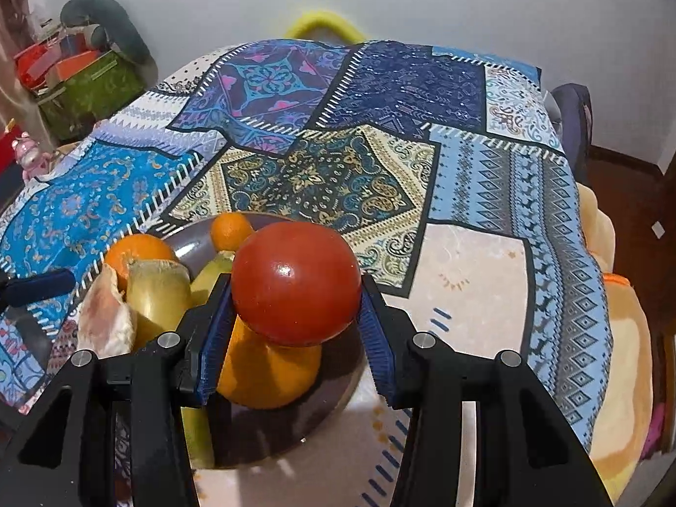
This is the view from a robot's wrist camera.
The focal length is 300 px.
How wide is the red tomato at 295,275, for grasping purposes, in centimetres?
about 5 centimetres
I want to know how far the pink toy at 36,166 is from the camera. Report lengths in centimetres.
about 68 centimetres
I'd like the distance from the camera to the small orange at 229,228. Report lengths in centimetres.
about 21 centimetres
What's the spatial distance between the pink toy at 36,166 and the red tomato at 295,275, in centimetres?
about 99 centimetres
